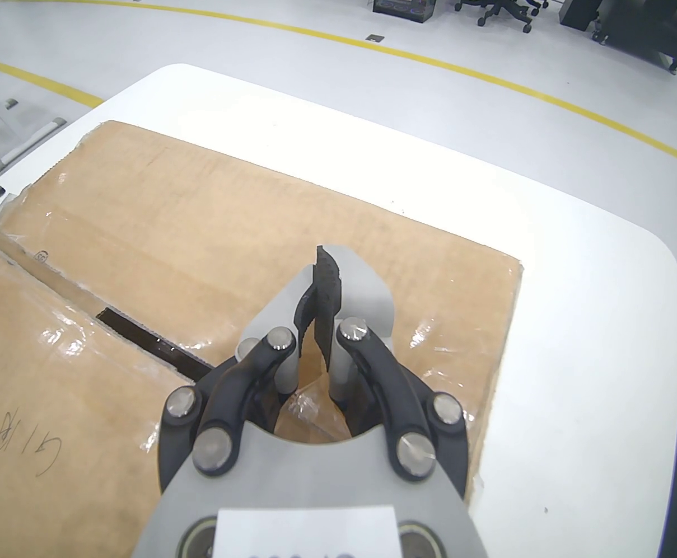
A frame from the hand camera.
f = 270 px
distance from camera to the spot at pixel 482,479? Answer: 23.5 cm
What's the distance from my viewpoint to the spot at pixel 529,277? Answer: 32.5 cm
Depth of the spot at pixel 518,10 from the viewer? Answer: 209.6 cm
